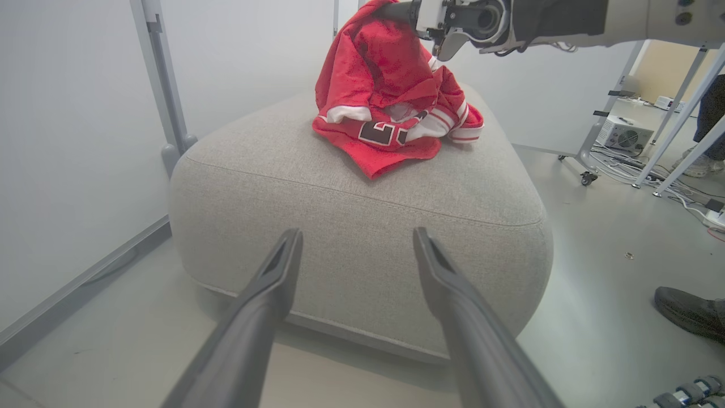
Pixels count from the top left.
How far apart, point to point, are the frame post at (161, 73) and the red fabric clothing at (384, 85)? Around 0.526 m
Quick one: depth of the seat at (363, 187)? Around 0.328 m
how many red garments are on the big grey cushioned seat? there's one red garment on it.
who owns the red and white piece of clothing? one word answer unknown
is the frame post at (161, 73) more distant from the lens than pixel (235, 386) Yes
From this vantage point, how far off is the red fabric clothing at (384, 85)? Around 0.351 m
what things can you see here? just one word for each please ottoman, garment, gripper, wall, floor, shoe, cables
